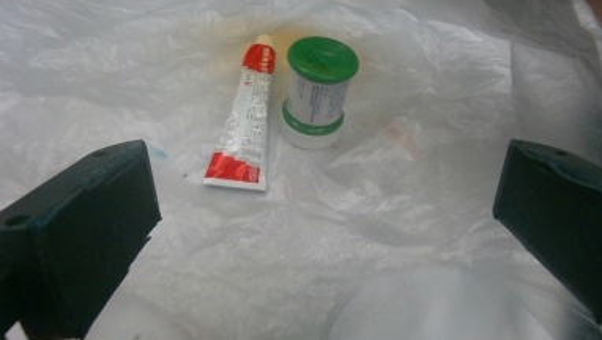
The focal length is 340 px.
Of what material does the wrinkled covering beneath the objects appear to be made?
The wrinkled covering appears to be made of thin, translucent plastic sheeting.

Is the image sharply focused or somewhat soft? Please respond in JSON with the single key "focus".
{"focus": "somewhat soft"}

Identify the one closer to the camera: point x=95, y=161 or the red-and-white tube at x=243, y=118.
point x=95, y=161

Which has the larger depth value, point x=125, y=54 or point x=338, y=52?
point x=125, y=54

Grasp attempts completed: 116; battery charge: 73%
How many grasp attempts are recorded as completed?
116 grasp attempts

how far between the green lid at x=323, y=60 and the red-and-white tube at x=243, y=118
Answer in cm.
6.0

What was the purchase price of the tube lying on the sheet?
The purchase price of the tube cannot be determined from the photo.

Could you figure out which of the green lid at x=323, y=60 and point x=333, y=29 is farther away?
point x=333, y=29

